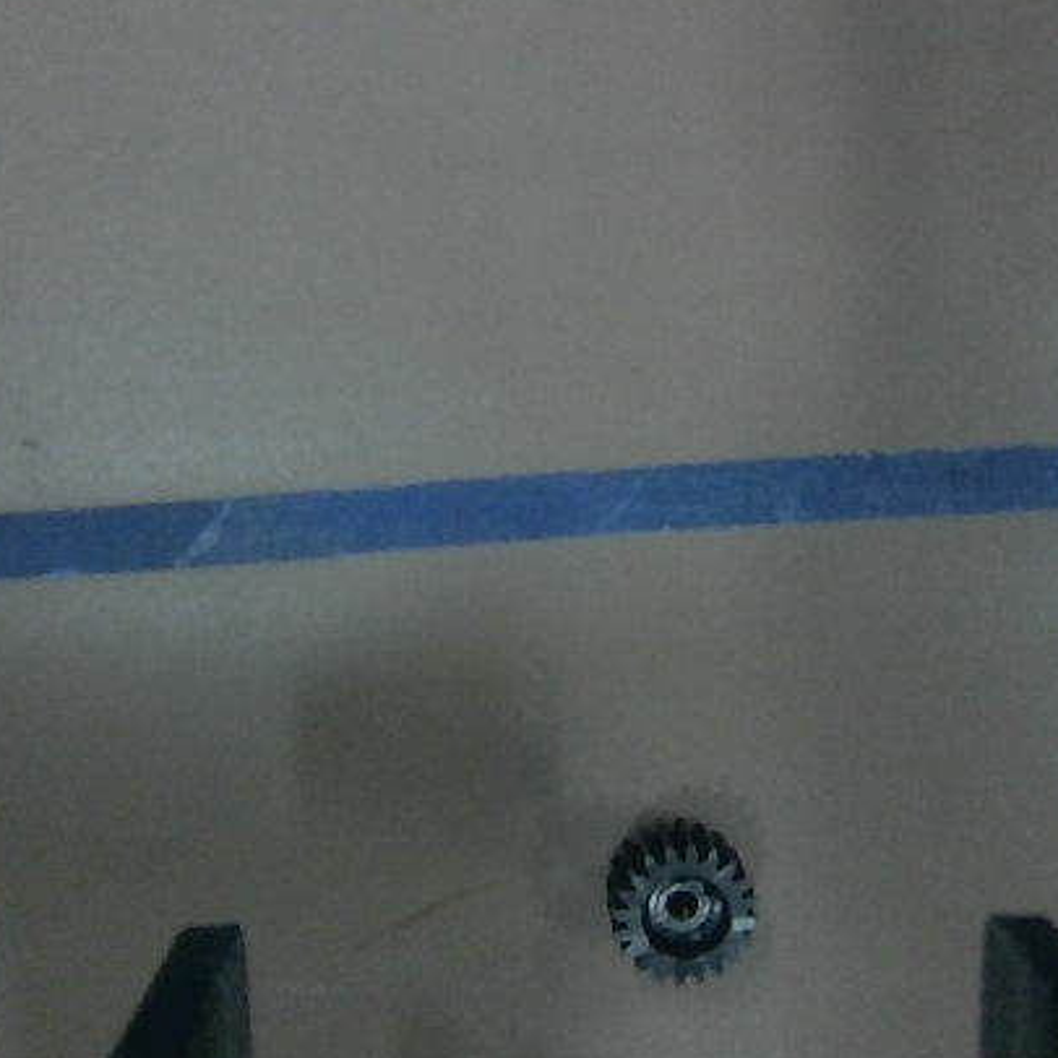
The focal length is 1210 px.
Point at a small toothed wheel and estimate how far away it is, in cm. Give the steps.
Location: (681, 897)
Endpoints: (648, 826), (707, 973)
Span in the image = sqrt((707 - 648)^2 + (973 - 826)^2) = 158 px
True span ≈ 2.4 cm
Depth = focal length * true span / span in the image = 1210 * 2.4 / 158 = 18.4 cm
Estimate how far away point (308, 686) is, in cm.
18.4
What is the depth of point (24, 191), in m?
0.17
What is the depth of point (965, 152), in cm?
17.4
